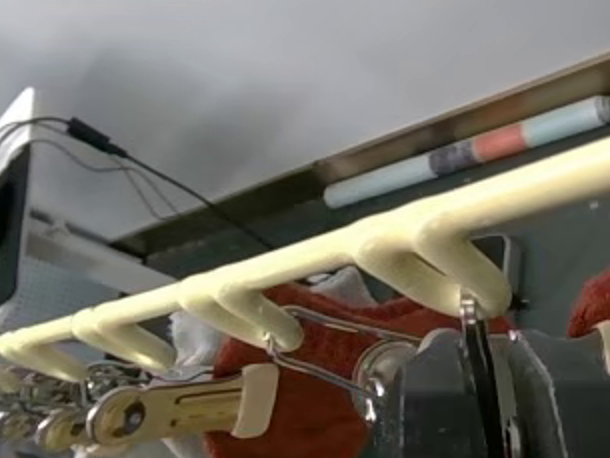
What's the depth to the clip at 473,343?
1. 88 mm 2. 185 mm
1.
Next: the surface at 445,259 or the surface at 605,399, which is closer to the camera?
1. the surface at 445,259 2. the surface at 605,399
2.
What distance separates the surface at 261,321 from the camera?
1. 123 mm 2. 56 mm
1.
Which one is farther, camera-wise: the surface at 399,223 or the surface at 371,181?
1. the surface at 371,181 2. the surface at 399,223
1.
